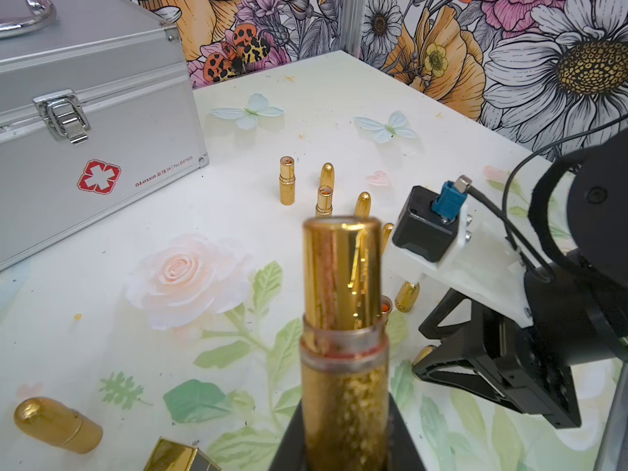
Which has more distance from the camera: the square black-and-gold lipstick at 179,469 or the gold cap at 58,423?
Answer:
the gold cap
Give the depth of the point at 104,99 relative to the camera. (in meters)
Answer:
0.325 m
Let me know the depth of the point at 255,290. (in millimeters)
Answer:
335 mm
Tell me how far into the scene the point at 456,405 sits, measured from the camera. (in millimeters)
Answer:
264 mm
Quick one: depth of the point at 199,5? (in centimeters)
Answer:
56.2 cm
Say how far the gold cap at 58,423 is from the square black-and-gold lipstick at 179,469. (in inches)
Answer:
3.6 in
